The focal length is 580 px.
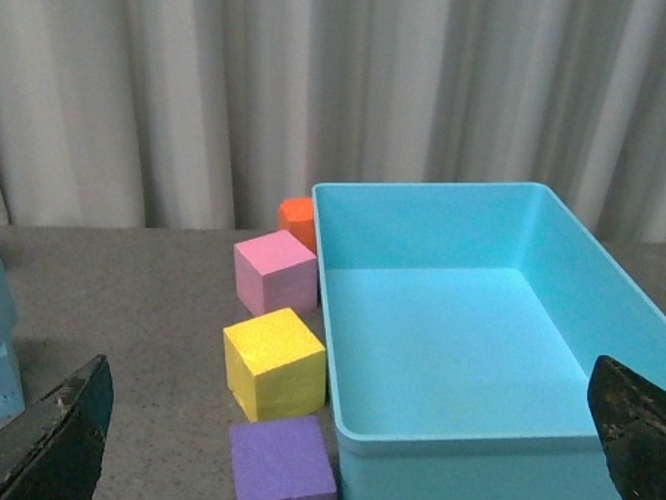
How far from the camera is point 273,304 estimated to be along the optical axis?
0.543 meters

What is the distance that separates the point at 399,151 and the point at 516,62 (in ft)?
0.530

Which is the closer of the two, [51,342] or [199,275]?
[51,342]

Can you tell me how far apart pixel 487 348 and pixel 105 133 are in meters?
0.471

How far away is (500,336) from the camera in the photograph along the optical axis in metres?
0.556

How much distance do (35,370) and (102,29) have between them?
356mm

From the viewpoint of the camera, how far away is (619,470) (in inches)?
3.74

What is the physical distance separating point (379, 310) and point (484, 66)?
319 mm

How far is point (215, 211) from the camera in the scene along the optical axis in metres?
0.712

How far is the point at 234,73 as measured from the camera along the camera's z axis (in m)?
0.658

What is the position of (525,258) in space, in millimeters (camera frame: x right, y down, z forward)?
(208, 8, 647)

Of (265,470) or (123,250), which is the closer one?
(265,470)

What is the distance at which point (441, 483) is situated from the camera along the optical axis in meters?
0.348

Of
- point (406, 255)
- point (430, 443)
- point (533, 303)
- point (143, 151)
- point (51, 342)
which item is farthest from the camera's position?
point (143, 151)

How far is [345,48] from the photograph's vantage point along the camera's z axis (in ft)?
2.163

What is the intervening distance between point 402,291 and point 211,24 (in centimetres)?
34.7

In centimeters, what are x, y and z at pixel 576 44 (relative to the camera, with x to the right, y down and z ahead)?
(27.1, -23.0, 66.3)

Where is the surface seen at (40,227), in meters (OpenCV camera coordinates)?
(-0.368, -0.028, 0.705)

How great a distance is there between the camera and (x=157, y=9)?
60.0cm

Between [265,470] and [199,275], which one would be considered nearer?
[265,470]

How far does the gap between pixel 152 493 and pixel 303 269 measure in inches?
9.13

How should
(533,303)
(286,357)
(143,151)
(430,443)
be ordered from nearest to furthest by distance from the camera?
1. (430,443)
2. (286,357)
3. (533,303)
4. (143,151)

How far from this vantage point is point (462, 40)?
2.142 ft
